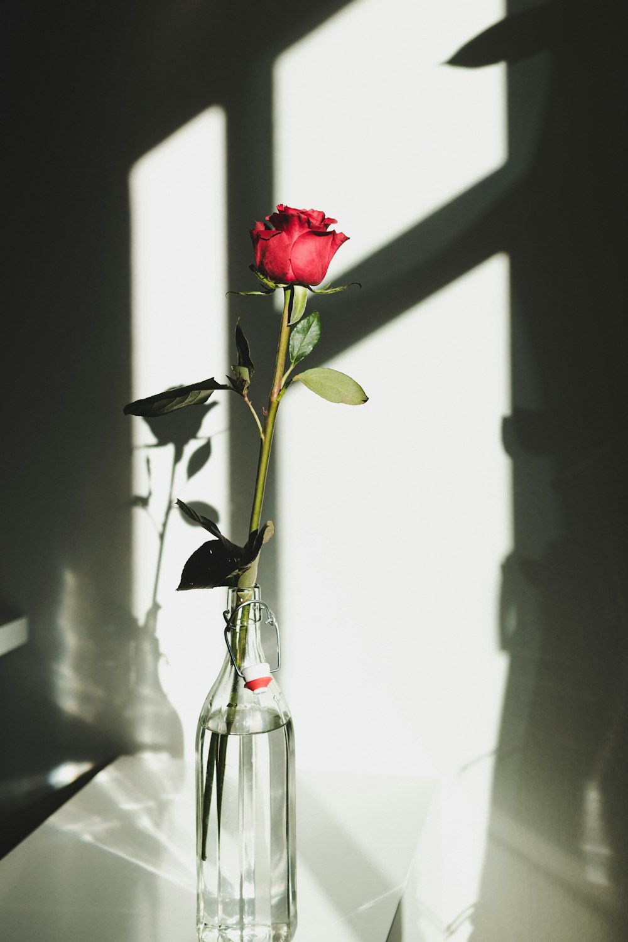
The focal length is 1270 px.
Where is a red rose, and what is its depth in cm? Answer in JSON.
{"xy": [296, 245], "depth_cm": 91.5}
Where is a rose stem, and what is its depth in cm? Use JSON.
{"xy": [269, 429], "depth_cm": 94.6}
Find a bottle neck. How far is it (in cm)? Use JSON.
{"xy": [245, 627], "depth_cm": 92.6}
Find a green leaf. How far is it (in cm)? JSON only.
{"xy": [174, 399], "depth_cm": 95.7}
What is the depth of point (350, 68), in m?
1.157
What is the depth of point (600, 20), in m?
1.094
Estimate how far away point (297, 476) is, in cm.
118.1
